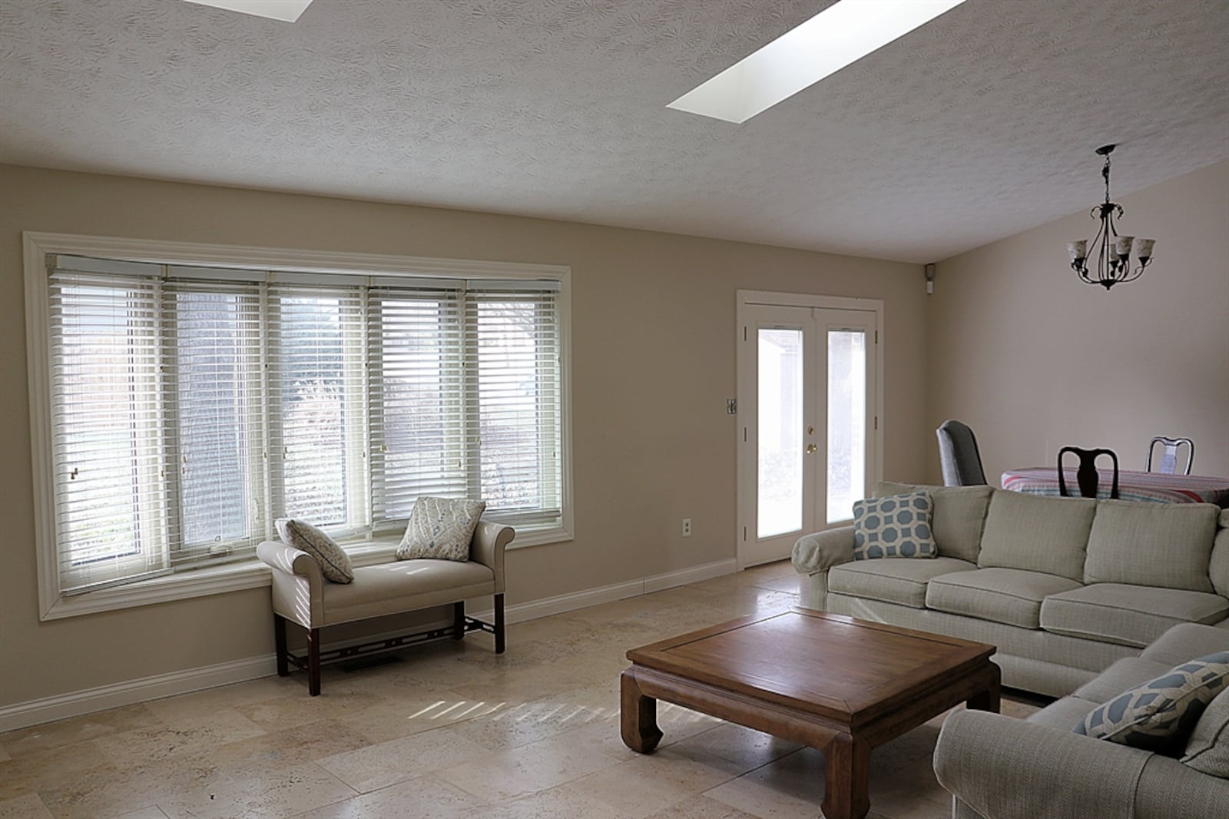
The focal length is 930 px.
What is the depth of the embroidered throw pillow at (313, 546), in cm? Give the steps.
Edge pixels: (279, 518), (352, 582)
Actual span ≈ 43.4 cm
Span in pixels = √((352 - 279)² + (582 - 518)²) = 97 px
Distance = focal length · actual span / span in pixels = 930 · 43.4 / 97 = 416.1 cm
